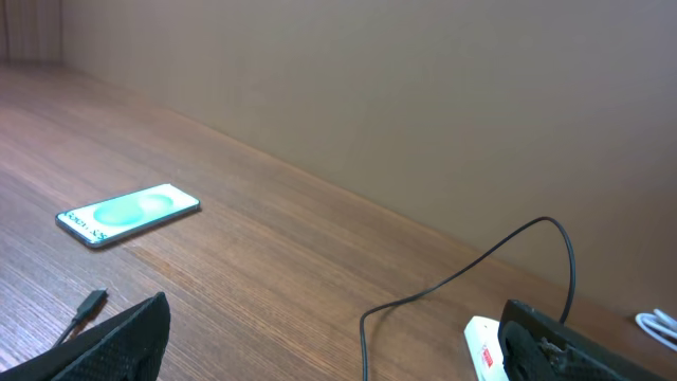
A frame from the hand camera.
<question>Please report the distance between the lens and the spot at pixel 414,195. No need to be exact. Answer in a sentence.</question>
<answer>In this image, the depth of the spot at pixel 414,195 is roughly 0.63 m.</answer>
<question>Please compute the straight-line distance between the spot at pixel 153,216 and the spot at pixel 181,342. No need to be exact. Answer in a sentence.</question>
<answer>The actual distance between the spot at pixel 153,216 and the spot at pixel 181,342 is close to 0.18 m.</answer>
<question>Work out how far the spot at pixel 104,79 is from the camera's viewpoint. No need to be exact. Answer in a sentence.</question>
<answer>Seen from the camera, the spot at pixel 104,79 lies at a depth of 0.84 m.</answer>
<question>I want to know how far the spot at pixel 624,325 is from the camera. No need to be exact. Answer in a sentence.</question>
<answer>Seen from the camera, the spot at pixel 624,325 lies at a depth of 0.51 m.</answer>
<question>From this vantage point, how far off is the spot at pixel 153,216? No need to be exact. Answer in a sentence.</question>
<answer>The camera sees the spot at pixel 153,216 at a depth of 0.41 m.</answer>
